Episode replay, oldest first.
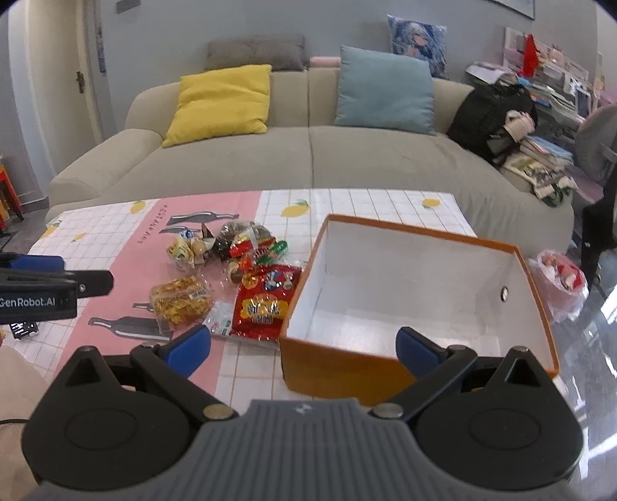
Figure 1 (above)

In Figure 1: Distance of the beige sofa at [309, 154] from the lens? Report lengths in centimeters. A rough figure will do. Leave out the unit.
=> 89
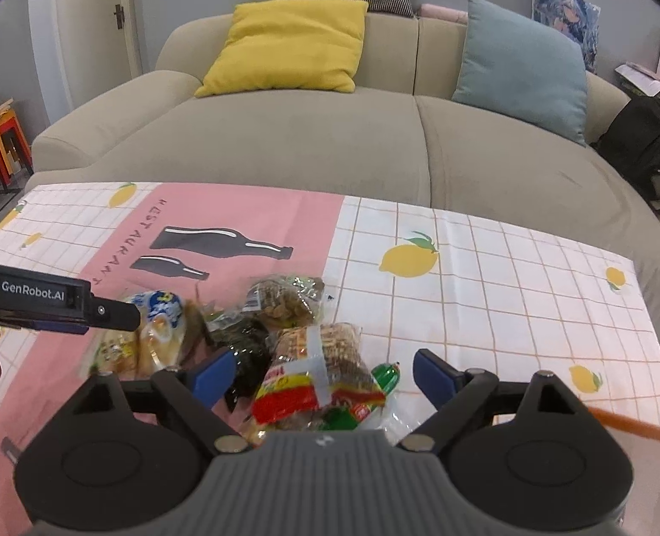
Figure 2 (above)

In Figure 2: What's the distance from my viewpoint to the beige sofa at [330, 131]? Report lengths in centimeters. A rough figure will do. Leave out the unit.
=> 54
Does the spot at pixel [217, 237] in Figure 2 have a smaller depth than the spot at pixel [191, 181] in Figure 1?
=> Yep.
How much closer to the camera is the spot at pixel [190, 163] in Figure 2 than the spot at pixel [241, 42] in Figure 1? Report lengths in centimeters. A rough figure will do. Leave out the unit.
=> 61
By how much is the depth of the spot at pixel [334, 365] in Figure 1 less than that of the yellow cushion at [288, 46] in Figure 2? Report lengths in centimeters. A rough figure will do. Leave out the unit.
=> 44
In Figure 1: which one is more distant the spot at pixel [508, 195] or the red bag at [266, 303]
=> spot at pixel [508, 195]
